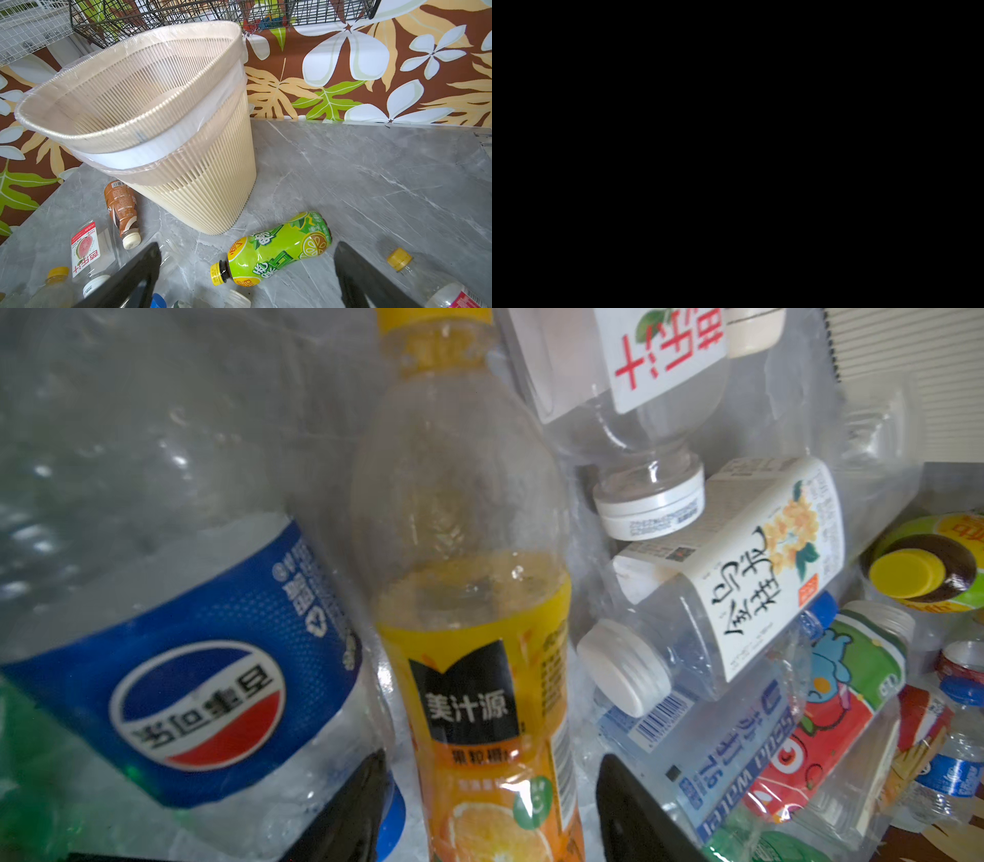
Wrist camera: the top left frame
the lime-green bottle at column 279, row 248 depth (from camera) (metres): 0.28
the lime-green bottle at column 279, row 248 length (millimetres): 205
